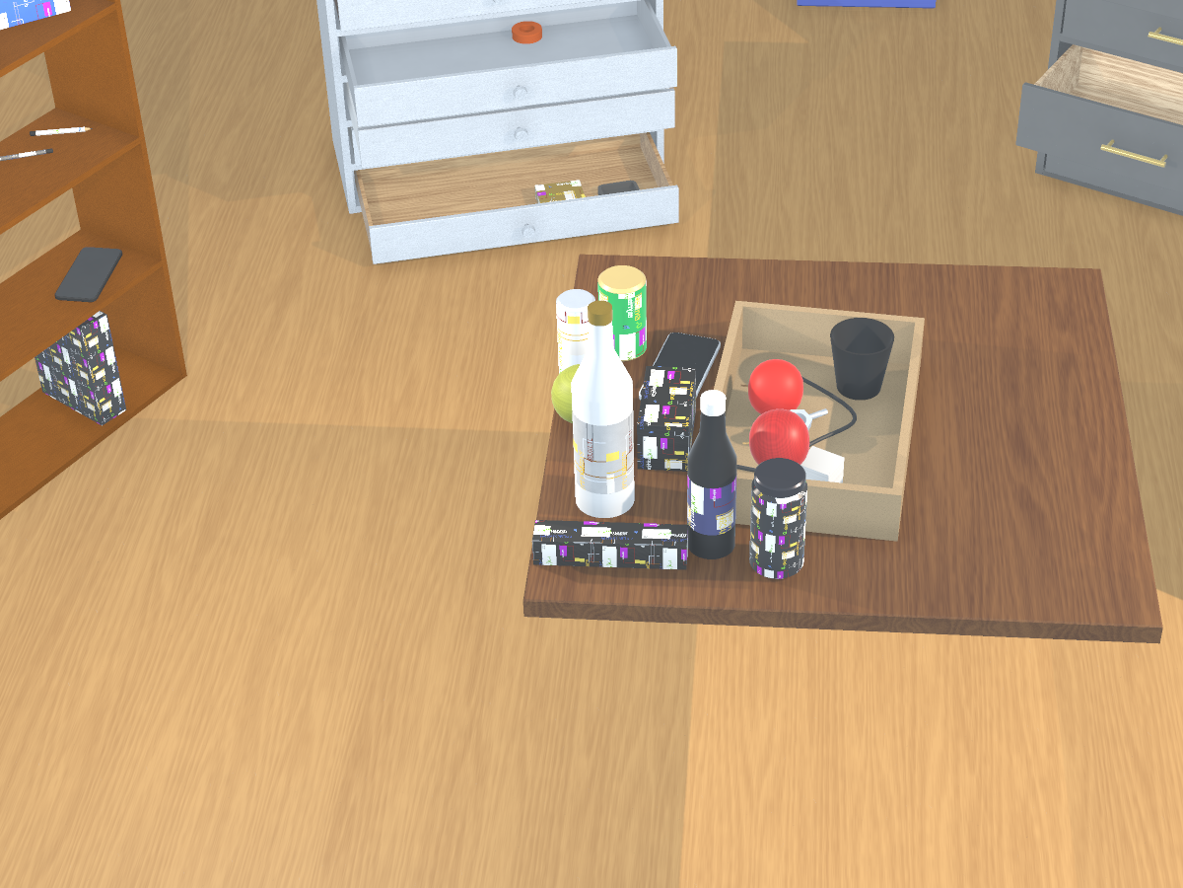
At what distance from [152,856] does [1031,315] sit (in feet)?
4.886

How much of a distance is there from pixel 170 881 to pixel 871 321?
127.8 centimetres

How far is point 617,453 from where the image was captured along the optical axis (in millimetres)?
2671

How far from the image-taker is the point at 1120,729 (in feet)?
10.710

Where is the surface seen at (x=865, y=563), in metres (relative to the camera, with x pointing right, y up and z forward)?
(0.339, -0.148, 2.653)

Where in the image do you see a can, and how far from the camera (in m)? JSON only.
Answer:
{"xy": [626, 309], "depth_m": 2.931}

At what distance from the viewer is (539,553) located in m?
2.652

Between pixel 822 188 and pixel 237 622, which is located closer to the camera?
pixel 237 622

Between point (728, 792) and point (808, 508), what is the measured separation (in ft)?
2.204

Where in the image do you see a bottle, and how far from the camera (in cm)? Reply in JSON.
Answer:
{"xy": [602, 422], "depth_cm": 263.5}

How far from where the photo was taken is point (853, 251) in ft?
14.089

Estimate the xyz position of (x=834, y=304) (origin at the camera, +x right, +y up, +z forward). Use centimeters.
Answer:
(35.0, 20.1, 308.6)

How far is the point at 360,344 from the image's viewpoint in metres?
4.087

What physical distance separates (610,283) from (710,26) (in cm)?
226.6

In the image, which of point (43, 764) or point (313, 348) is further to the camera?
point (313, 348)

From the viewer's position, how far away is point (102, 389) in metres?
3.854

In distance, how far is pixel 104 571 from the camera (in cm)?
360.0

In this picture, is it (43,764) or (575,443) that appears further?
(43,764)

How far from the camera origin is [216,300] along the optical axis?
421.4cm
